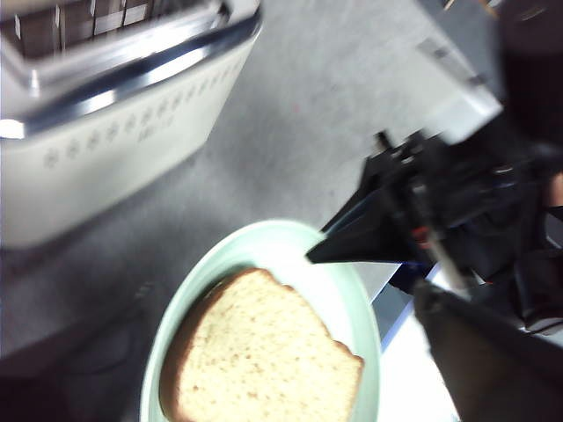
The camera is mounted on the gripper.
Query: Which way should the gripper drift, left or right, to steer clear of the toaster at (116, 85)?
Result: right
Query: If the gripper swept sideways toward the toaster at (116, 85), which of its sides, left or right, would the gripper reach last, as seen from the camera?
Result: left
